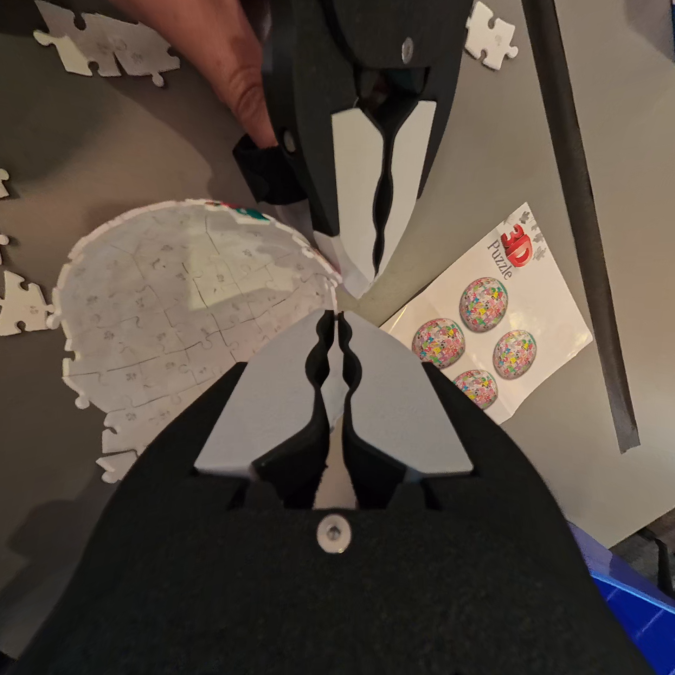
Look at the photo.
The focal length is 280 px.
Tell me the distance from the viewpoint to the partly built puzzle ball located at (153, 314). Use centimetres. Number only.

15.3

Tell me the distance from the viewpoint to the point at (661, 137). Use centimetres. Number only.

22.5

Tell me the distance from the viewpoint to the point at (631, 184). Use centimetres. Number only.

23.1

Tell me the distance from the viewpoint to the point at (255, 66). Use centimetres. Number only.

10.1

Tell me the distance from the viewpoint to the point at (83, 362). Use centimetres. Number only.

12.8

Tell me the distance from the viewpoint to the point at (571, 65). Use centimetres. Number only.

19.9

